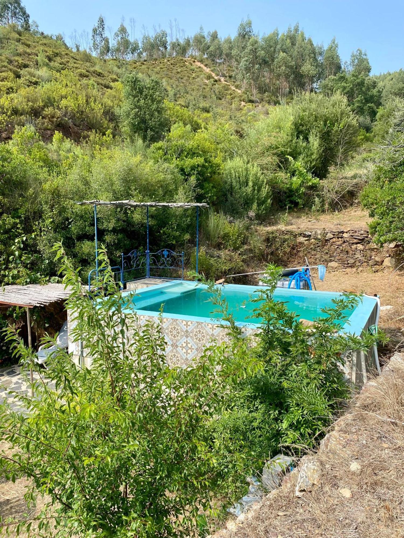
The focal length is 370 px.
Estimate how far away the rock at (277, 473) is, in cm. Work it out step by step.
Endpoints: (285, 455), (264, 488)
True size ≈ 28.8 cm
Size in pixels = √((285 − 264)² + (488 − 455)²) = 39 px
Depth = focal length × true size / size in pixels = 370 × 28.8 / 39 = 273.2 cm
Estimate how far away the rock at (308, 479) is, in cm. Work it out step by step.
Endpoints: (309, 456), (301, 496)
True size ≈ 25.9 cm
Size in pixels = √((309 − 301)² + (496 − 456)²) = 41 px
Depth = focal length × true size / size in pixels = 370 × 25.9 / 41 = 233.7 cm
